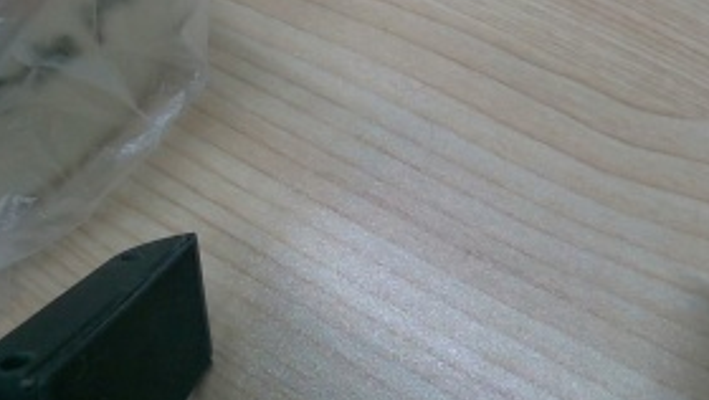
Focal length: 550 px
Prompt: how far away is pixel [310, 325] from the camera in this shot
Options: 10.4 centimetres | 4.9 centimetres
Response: 10.4 centimetres

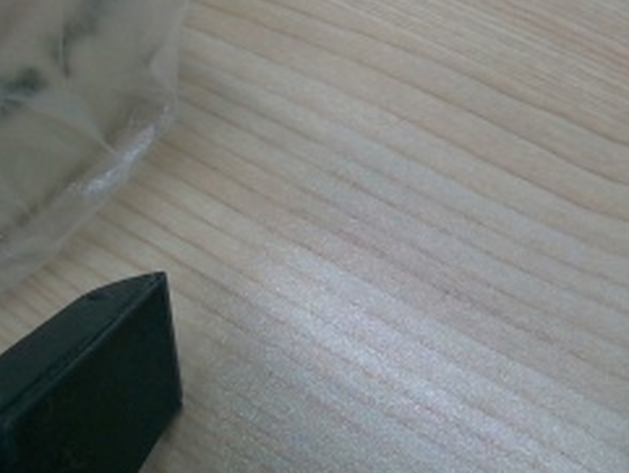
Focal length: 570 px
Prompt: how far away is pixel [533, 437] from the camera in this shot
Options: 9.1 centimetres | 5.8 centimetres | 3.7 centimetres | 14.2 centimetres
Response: 9.1 centimetres

